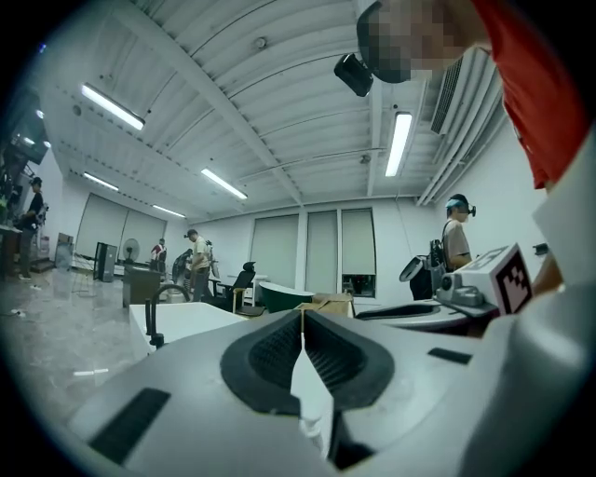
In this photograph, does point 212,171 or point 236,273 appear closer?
point 212,171

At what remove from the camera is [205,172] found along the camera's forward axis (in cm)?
217.0

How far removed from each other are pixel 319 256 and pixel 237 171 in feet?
9.030

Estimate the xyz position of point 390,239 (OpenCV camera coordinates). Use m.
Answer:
(2.055, 0.024, 2.857)

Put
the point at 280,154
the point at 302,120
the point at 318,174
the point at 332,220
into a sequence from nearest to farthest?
the point at 302,120
the point at 280,154
the point at 318,174
the point at 332,220

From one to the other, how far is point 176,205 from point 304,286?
496.7cm

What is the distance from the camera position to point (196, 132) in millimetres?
1648

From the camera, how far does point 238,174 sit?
2795 millimetres

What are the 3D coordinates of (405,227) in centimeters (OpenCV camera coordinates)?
(242.4, -25.4, 277.4)

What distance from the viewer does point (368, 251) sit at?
3.058 metres

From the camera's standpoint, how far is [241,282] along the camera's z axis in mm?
2252

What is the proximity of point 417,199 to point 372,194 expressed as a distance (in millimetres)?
1147

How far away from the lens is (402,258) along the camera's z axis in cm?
267.5

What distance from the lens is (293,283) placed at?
346.8 cm

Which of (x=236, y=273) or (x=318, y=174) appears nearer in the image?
(x=318, y=174)

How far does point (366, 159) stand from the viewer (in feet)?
5.970

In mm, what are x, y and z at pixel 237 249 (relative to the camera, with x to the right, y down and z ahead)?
(-1961, 325, 4160)

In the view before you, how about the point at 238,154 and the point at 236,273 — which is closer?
the point at 238,154

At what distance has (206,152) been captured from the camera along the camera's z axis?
2.091 metres

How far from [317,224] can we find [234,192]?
218.9cm

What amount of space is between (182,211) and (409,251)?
6.857 meters

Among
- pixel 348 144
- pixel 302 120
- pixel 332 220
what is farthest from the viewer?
pixel 332 220

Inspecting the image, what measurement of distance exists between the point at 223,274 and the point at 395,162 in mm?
5090
